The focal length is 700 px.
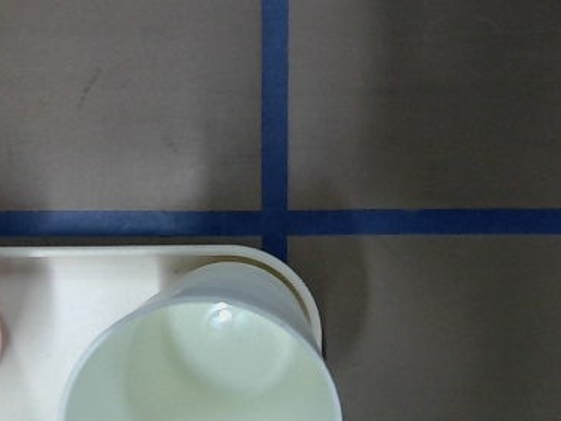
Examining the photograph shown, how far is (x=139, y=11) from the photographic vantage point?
254mm

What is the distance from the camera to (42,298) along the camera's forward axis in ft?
0.894

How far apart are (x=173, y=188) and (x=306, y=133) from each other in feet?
0.178

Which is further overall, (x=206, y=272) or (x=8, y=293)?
(x=8, y=293)

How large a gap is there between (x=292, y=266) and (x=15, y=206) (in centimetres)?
10.8

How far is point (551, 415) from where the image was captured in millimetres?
277

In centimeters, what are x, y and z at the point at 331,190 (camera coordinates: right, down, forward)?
(1.9, -0.8, 26.4)

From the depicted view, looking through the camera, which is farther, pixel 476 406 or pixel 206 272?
pixel 476 406

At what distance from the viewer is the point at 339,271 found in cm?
27.0

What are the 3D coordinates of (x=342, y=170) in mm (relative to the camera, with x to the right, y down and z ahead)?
(23, -15, 262)

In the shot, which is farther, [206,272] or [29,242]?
[29,242]

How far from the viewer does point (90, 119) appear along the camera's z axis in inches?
10.31

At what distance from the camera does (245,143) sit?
26.2cm

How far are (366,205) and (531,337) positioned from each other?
8.4 centimetres

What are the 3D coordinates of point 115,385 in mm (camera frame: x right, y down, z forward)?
(-54, 58, 234)

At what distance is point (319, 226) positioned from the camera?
10.50 inches

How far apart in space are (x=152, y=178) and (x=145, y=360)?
69 mm

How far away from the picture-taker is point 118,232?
270 millimetres

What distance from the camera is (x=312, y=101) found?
25.8 centimetres

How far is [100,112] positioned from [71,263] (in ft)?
0.193

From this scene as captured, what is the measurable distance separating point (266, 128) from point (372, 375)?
0.106 metres
